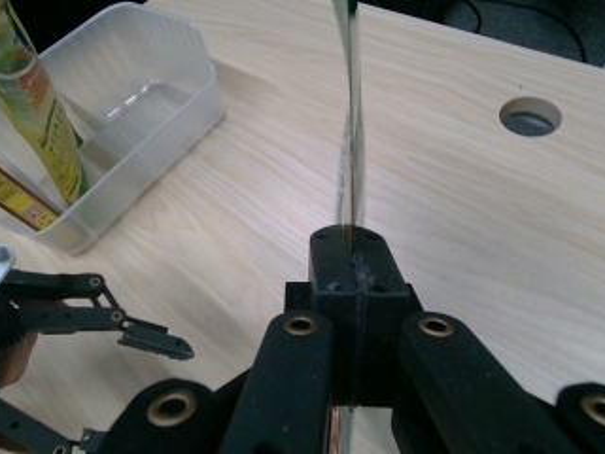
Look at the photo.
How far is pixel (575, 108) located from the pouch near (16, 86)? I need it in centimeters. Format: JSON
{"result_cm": 44.5}

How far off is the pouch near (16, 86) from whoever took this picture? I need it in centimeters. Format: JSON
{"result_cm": 29.5}

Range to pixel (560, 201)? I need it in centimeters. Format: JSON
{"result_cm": 30.7}

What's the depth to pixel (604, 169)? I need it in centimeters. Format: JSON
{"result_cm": 31.4}

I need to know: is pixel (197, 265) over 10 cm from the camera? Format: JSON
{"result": true}

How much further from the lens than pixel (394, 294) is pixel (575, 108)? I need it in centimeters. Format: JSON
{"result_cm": 27.4}

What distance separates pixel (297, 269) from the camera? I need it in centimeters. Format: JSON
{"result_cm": 32.0}

